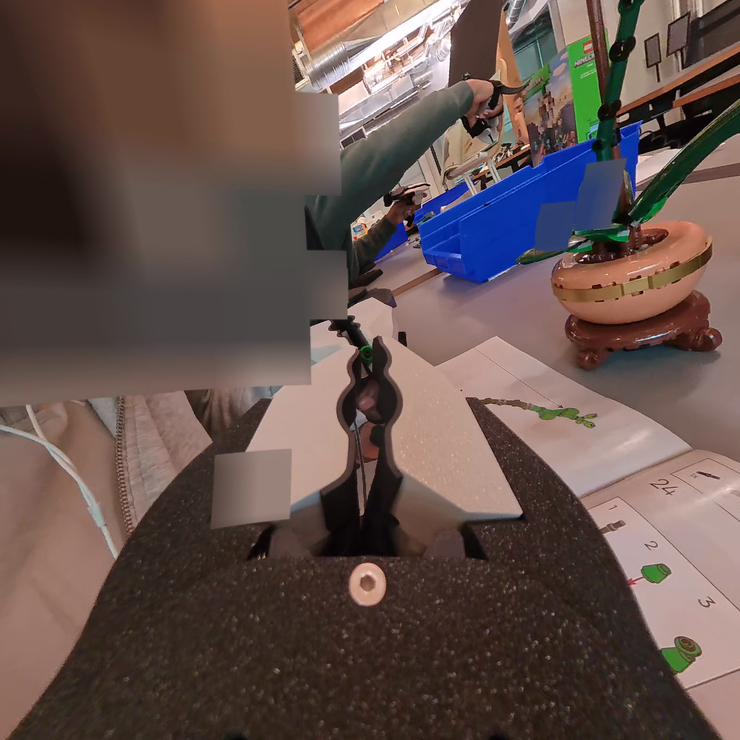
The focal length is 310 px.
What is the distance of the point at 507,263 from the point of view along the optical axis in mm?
486

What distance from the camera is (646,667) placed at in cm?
4.4

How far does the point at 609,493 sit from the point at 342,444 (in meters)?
0.148

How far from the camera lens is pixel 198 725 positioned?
3.7 cm

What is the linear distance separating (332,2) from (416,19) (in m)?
1.077

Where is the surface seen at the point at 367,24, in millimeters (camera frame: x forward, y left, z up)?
(3611, 25, 4014)

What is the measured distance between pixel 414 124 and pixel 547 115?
0.425 metres

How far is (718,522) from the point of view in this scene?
12.3 cm

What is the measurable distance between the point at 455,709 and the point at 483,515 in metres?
0.031

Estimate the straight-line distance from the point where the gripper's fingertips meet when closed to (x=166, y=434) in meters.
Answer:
0.187

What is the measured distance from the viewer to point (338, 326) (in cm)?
21.1

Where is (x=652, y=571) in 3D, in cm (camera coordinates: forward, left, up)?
(12.0, -10.9, -7.8)

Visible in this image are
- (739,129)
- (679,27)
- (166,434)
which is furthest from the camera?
(679,27)

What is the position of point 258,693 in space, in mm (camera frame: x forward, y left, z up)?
(39, 14, -41)

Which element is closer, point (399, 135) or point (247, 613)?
point (247, 613)

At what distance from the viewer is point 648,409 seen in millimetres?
179

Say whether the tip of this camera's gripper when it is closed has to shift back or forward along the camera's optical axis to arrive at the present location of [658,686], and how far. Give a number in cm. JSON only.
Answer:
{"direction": "back", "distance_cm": 10.1}

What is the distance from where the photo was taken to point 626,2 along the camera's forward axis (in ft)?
0.465

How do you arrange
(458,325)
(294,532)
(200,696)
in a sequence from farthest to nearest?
(458,325) > (294,532) > (200,696)

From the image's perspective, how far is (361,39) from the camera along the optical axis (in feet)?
11.923

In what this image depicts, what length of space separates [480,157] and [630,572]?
1.240 meters

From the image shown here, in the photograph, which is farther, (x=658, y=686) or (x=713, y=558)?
(x=713, y=558)

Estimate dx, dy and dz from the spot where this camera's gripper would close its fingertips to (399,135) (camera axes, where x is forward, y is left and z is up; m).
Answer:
(0.468, -0.060, 0.450)

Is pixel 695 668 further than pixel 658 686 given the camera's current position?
Yes

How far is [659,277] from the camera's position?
0.175 metres

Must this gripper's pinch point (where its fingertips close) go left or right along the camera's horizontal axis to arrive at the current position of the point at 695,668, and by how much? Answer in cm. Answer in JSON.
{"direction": "right", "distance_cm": 10.3}

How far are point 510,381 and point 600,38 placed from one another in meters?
0.207
